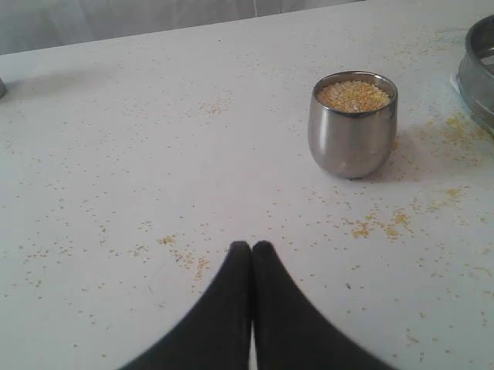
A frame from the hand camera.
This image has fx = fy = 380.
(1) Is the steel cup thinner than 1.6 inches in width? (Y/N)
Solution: N
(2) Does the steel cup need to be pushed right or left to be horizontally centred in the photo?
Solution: left
